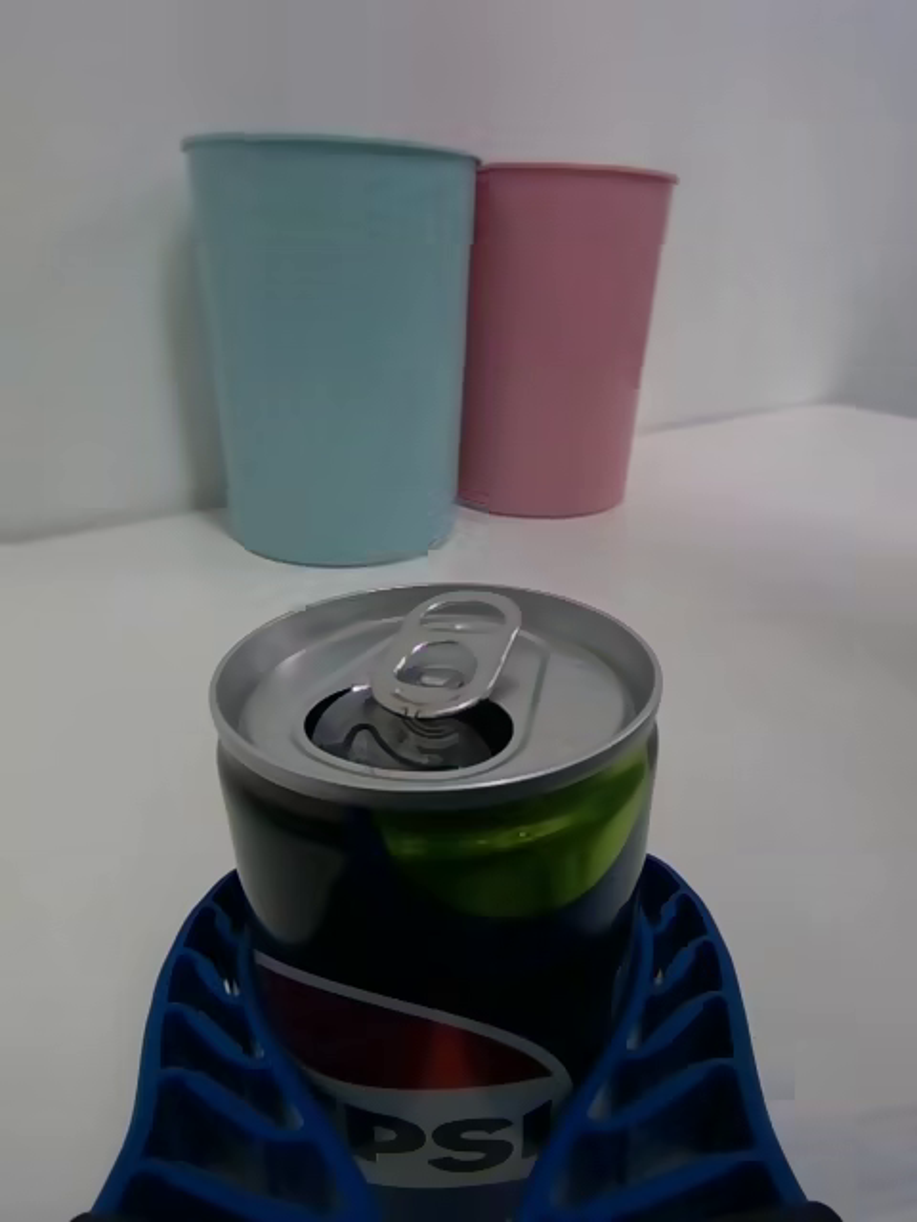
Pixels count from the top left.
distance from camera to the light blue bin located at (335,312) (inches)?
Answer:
The camera is 15.3 in from the light blue bin located at (335,312).
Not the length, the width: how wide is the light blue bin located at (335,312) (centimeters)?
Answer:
Somewhere near 14.4 cm.
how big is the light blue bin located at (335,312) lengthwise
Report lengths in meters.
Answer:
It's 0.219 m long.
